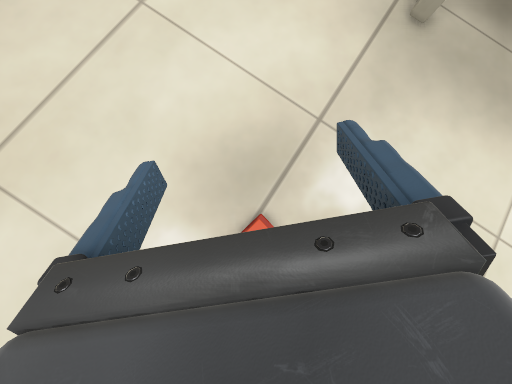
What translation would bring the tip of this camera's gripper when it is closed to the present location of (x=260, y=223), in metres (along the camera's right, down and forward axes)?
(0.014, 0.075, 0.255)

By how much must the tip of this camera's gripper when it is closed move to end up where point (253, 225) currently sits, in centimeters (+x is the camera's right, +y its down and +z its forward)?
(0.2, 7.8, 25.3)

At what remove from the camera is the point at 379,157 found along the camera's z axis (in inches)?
4.06

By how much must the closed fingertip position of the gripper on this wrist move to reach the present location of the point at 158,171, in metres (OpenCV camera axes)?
(-0.054, 0.010, 0.000)

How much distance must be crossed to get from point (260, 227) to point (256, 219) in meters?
0.017

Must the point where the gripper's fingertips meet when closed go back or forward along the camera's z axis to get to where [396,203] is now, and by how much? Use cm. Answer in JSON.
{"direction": "back", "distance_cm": 6.7}

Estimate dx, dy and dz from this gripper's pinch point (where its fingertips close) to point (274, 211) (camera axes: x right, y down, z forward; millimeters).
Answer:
(40, 57, 285)

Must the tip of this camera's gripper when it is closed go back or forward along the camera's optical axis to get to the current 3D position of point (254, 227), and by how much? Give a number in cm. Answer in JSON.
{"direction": "forward", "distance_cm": 25.2}

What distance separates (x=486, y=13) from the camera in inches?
22.63

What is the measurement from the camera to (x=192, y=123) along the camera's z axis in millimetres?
447

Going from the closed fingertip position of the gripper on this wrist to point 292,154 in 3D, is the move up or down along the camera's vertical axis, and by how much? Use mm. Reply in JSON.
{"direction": "up", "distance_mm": 48}

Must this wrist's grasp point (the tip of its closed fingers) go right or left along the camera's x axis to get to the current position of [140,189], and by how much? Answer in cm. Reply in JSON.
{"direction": "left", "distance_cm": 5.5}

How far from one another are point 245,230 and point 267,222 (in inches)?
1.58

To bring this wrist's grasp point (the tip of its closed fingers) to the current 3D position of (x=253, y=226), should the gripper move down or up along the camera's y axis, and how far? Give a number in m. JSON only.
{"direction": "down", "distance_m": 0.080}

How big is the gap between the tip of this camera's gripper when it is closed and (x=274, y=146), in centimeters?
31.5

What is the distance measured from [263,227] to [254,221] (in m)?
0.020

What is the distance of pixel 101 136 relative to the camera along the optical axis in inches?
16.71

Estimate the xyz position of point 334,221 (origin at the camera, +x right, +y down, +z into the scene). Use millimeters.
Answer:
(21, 8, 65)

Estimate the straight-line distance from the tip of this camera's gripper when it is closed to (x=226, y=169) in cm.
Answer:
29.3

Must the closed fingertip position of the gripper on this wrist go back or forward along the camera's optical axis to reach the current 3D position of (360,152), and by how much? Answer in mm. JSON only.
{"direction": "back", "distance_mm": 40}
